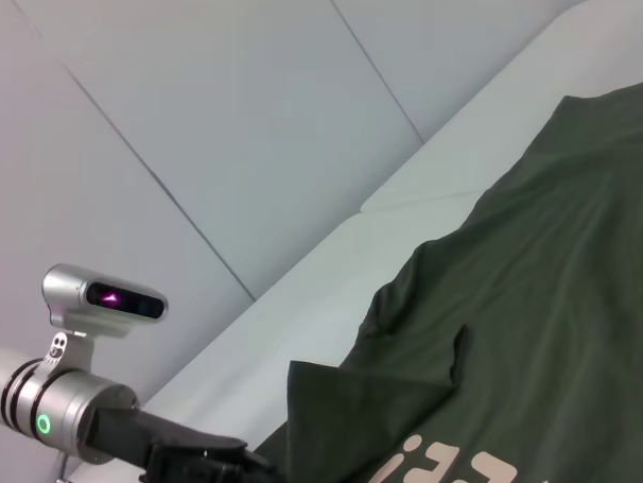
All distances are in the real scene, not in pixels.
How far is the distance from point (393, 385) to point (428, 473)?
0.089 meters

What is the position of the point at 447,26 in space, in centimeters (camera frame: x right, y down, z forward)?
(21.5, -36.9, 110.6)

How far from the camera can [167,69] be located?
90.2 centimetres

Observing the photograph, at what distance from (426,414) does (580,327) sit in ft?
0.368

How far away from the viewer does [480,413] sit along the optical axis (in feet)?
1.270

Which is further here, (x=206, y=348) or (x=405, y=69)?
(x=405, y=69)

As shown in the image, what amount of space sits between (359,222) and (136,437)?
0.554 m

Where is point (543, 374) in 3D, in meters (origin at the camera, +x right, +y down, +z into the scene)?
(0.130, 0.078, 0.379)

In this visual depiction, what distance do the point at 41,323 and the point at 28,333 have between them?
0.81 inches

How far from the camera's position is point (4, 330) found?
2.700 ft

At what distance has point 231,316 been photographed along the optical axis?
94.9 centimetres

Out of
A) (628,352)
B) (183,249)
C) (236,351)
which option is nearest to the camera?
(628,352)

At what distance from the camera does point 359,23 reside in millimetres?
1030

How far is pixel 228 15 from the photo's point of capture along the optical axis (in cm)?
93.5

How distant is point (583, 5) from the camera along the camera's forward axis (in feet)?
3.817

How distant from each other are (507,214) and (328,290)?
0.817 feet

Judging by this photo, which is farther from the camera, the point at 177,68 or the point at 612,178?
the point at 177,68

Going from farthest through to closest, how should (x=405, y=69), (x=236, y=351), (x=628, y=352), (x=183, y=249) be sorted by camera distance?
(x=405, y=69), (x=183, y=249), (x=236, y=351), (x=628, y=352)

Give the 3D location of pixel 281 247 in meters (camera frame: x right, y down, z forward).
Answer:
(-0.061, 0.010, 0.979)

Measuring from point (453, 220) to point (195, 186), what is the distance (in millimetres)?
400

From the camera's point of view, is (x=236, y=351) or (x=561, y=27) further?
(x=561, y=27)

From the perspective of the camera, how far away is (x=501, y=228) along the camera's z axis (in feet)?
1.928

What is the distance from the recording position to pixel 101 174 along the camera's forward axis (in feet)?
2.854
